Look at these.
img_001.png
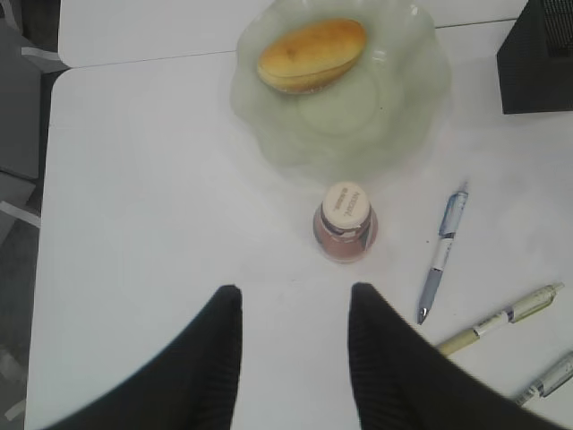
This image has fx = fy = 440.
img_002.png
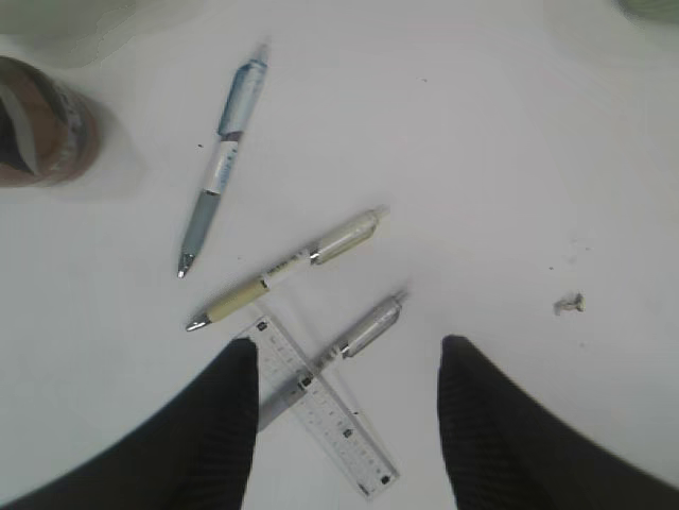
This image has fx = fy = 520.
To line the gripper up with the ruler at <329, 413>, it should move 11 mm to the left and 164 mm down.
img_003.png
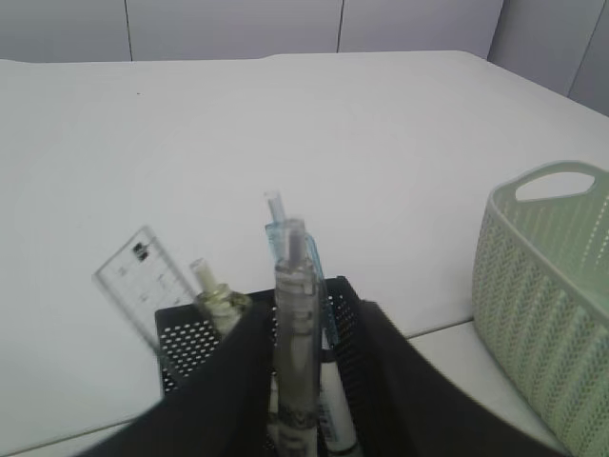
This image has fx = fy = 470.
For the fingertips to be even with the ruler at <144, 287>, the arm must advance 17 mm.
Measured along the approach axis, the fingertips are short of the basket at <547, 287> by 99 mm.
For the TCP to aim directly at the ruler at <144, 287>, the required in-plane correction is 48 mm to the left and 5 mm up.
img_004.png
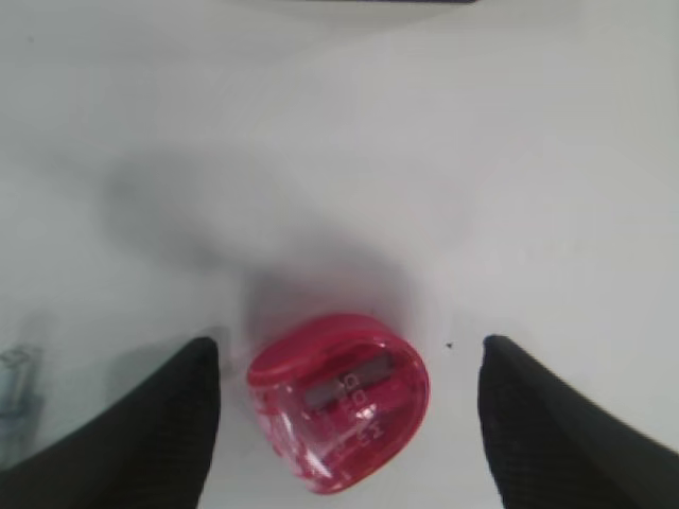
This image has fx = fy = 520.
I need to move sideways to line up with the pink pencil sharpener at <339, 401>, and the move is 2 mm to the left.
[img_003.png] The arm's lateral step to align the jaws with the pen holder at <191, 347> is 39 mm to the left.
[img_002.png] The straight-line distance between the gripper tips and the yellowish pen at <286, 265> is 213 mm.
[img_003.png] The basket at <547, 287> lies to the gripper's right.
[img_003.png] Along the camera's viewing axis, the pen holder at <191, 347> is 153 mm out.
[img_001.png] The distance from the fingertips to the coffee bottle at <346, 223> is 183 mm.
